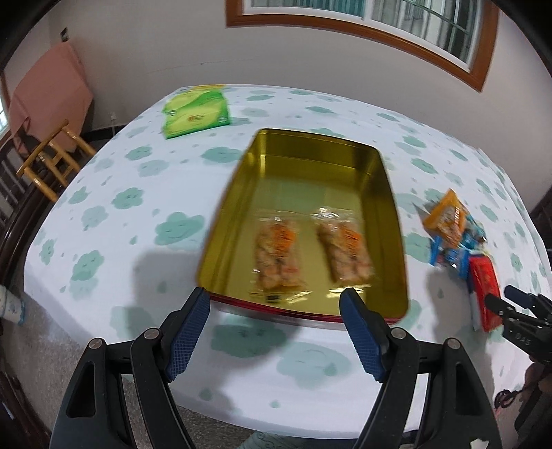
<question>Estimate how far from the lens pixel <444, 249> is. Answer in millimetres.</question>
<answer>~215 millimetres</answer>
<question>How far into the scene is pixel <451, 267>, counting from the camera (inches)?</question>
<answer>~8.4 inches</answer>
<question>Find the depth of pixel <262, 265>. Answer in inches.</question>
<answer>~7.8 inches</answer>
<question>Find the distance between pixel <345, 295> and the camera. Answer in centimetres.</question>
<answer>~10.3 centimetres</answer>
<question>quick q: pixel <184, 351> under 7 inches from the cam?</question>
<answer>yes</answer>
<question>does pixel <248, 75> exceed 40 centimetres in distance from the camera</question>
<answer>yes</answer>
